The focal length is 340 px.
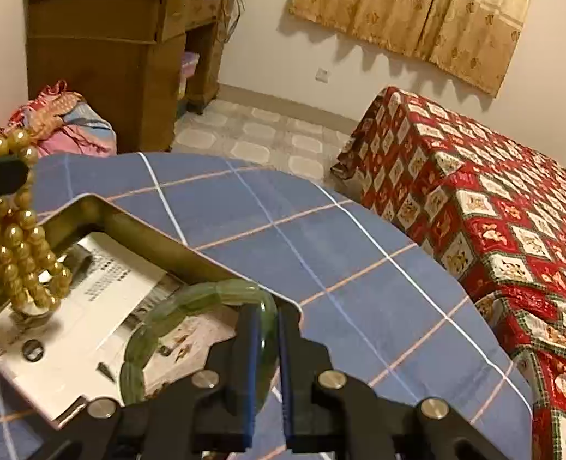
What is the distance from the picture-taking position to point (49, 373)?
167 mm

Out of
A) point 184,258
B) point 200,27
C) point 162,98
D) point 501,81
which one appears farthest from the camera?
point 501,81

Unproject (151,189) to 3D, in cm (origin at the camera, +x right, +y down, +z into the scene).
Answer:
(-13.5, -4.2, 32.6)

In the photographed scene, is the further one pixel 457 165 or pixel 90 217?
pixel 457 165

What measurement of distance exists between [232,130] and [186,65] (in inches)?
21.04

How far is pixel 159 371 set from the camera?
19.8 cm

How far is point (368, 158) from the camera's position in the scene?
130.3cm

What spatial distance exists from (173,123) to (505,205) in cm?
131.9

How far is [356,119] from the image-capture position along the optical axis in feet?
7.289

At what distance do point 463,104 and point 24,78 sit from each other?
2578 millimetres

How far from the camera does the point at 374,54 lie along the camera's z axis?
6.246ft

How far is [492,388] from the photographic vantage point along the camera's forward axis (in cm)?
23.7

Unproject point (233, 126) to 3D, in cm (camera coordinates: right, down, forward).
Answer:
(-28.8, -61.2, 189.9)

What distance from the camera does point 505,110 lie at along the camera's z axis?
77.22 inches

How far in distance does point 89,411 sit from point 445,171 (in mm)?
774

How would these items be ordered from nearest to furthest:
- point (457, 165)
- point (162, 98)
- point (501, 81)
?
point (457, 165) → point (162, 98) → point (501, 81)

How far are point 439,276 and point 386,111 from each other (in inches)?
39.81

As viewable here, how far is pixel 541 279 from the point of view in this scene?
0.412 m

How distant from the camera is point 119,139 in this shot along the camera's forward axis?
3.716 feet

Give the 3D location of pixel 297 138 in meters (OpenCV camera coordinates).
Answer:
(0.095, -0.561, 1.992)

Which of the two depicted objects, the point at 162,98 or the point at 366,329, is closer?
the point at 366,329

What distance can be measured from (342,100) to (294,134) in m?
0.466

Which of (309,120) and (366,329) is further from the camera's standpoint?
(309,120)
